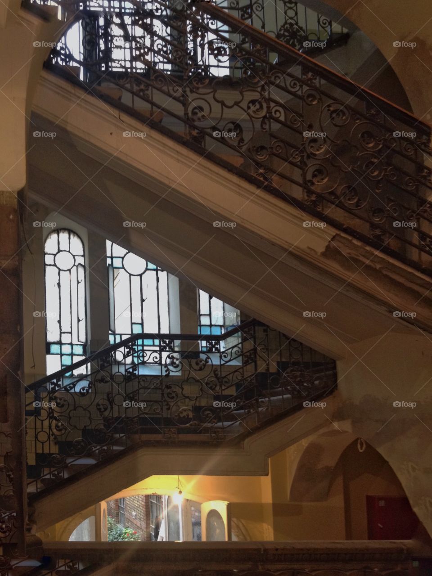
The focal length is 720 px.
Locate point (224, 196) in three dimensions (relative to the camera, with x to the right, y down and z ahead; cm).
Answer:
(7, -69, 536)

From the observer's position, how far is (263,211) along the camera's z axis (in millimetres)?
5383

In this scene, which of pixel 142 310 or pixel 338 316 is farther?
pixel 142 310

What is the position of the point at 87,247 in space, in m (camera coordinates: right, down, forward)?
(-2.01, -0.64, 11.19)

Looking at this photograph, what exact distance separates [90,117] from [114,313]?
6162mm

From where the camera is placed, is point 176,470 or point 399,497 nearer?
point 176,470

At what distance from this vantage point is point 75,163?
231 inches

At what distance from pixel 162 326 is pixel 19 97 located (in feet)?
23.2

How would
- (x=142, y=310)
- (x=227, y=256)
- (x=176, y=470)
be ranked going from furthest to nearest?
(x=142, y=310) > (x=176, y=470) > (x=227, y=256)

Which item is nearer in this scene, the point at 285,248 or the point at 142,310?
the point at 285,248

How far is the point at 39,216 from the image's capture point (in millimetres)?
10766

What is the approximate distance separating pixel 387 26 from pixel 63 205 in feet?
11.8

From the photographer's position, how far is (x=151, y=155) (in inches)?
209

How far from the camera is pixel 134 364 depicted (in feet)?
27.2

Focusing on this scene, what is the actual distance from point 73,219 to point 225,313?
5.08 metres

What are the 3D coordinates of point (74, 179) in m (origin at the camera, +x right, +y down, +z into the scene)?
(-1.20, -0.91, 6.04)

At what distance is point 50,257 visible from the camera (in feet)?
36.2

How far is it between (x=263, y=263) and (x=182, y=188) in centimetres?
114

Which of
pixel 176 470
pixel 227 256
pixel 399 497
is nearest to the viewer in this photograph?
pixel 227 256

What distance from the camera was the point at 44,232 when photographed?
11.0 metres

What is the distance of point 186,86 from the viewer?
5.59 m

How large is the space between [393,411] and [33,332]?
19.1 ft

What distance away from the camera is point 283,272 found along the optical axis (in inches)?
239
